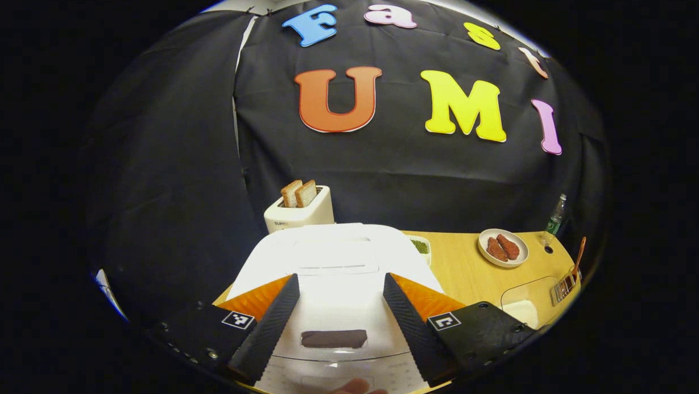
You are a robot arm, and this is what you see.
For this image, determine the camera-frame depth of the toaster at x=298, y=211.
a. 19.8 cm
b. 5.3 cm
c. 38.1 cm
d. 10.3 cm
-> c.
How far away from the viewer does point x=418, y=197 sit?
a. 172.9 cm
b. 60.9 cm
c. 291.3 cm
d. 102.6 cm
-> b.
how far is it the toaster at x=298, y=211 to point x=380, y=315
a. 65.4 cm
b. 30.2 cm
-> b.
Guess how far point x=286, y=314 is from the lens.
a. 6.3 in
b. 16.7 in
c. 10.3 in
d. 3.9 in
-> d.
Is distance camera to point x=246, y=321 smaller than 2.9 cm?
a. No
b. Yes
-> a.
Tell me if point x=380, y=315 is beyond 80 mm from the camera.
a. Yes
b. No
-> a.
